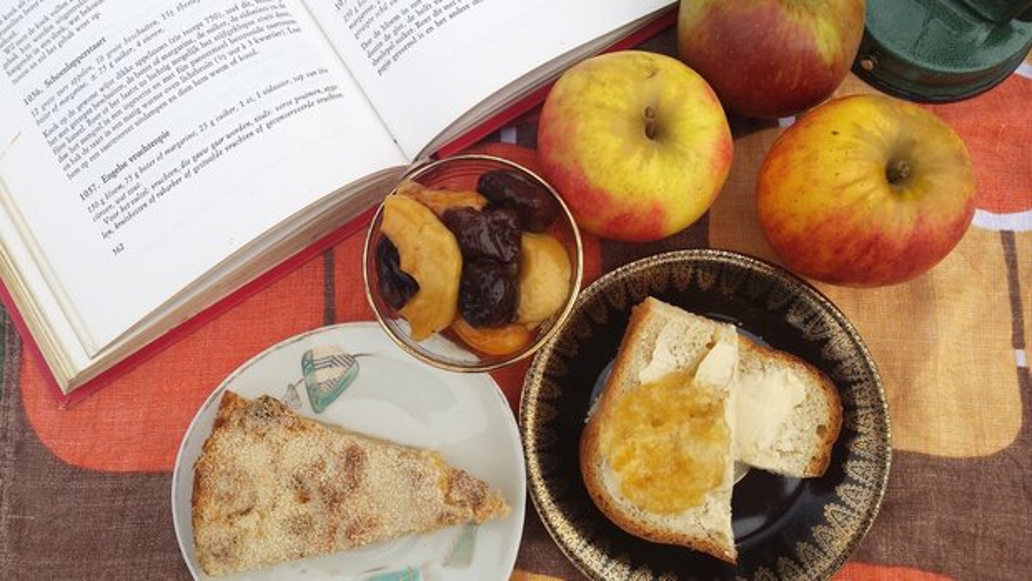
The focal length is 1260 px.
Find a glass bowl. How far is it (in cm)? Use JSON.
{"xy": [446, 338], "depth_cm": 46.6}
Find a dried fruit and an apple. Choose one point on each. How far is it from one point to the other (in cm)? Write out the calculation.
Dried fruit: pixel (425, 263), depth ≈ 42.9 cm
Apple: pixel (866, 192), depth ≈ 44.6 cm
Difference across the image ≈ 15.8 cm
Depth difference = 44.6 - 42.9 = 1.7 cm
Straight-line distance = sqrt(difference across the image^2 + depth difference^2) = sqrt(15.8^2 + 1.7^2) = 15.9 cm
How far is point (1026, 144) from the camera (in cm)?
50.5
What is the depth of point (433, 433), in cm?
48.3
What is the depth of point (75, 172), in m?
0.47
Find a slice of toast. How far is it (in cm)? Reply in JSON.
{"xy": [668, 432], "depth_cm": 45.9}
